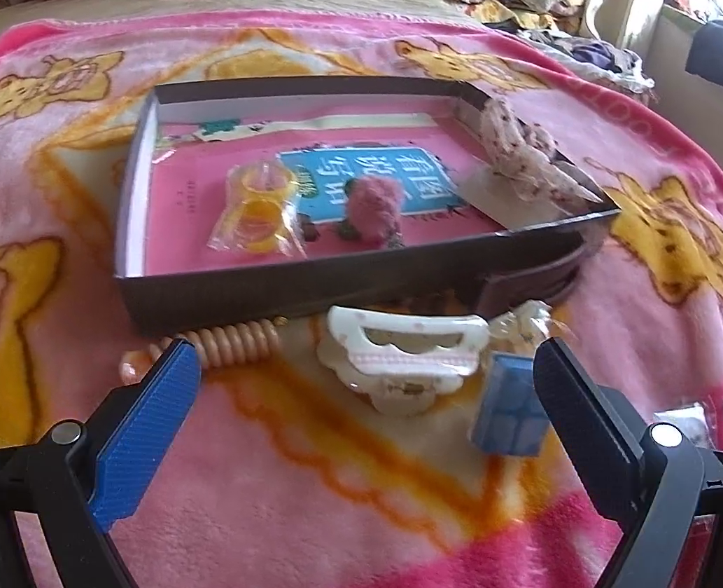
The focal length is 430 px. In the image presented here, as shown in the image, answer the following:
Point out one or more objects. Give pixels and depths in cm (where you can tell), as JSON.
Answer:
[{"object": "fuzzy pink pom-pom clip", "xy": [374, 205], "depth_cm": 22.9}, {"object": "shallow dark box", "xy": [294, 284], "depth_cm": 18.8}, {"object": "spotted fabric bow", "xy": [521, 151], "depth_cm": 25.5}, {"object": "coiled peach hair tie", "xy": [231, 339]}, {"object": "small blue square case", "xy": [508, 406], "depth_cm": 16.6}]

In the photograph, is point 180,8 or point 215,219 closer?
point 215,219

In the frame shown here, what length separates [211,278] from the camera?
0.170 m

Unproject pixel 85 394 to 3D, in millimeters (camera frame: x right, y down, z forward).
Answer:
(-122, 50, 161)

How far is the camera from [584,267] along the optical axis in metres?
0.264

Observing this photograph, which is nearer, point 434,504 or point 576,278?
point 434,504

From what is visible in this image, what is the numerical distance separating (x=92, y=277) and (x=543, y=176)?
27.2cm

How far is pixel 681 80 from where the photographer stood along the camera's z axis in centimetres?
123.6

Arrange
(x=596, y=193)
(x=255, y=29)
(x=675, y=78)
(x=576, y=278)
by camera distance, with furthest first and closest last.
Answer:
(x=675, y=78) > (x=255, y=29) > (x=596, y=193) > (x=576, y=278)

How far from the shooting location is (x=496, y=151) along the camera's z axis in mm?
269

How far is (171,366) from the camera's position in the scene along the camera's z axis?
99mm

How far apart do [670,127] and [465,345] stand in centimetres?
50.0

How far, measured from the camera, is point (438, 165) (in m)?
0.322

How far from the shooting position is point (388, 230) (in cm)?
23.5

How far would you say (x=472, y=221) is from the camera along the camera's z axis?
10.97 inches

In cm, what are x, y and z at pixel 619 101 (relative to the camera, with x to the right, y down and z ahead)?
(36.4, -25.4, 48.0)

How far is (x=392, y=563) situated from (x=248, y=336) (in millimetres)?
112

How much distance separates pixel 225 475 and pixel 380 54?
1.800 ft
